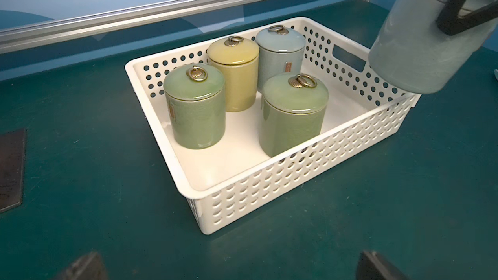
Operator: in this photo, which way does the pale blue tea canister near (422, 46) have to slide to end up at the white basket near (261, 185): right or left?
Robot: left
Operator: Advancing 240 millimetres: do the gripper fingertips pass the pale blue tea canister near (422, 46)? (yes/no)
Robot: yes
Operator: Would the gripper fingertips undershoot the white basket near (261, 185) given a forward move of 300 millimetres? (yes/no)
Robot: no
Operator: For reaching the white basket near (261, 185), does the pale blue tea canister near (422, 46) go up or down in the picture?
Robot: down
